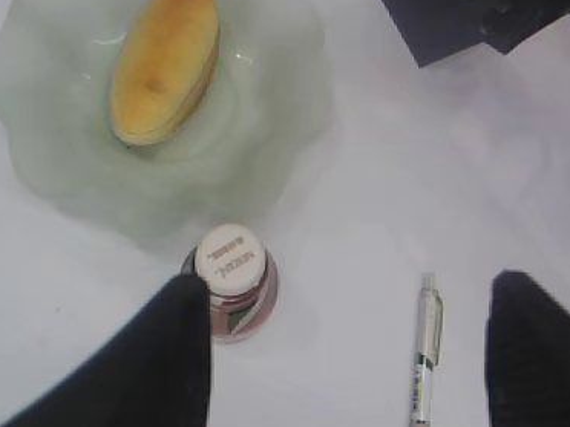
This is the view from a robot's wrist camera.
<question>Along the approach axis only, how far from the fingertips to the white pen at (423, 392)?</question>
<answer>Still 292 mm.</answer>
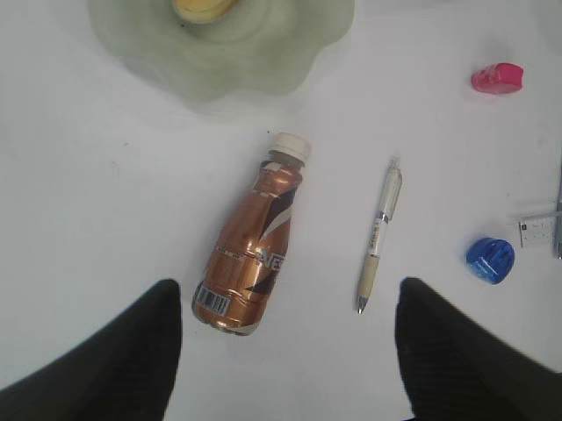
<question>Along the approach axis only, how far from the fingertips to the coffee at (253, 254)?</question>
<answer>Still 192 mm.</answer>
